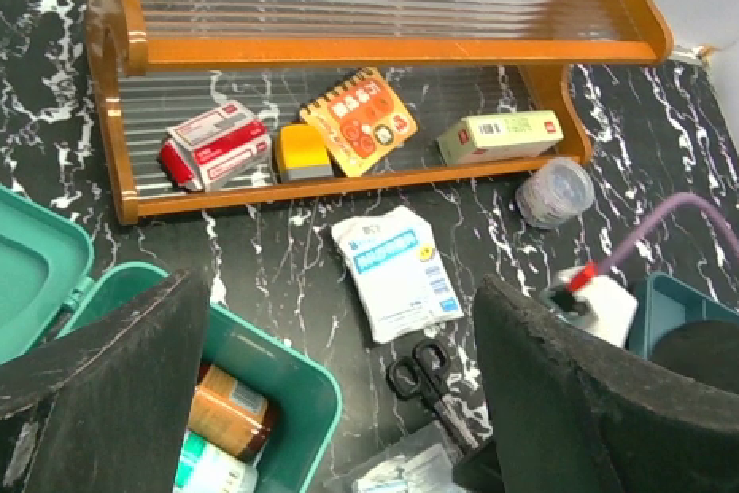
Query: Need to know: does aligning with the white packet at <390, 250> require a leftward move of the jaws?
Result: no
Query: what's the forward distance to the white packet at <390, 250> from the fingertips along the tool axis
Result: about 0.242 m
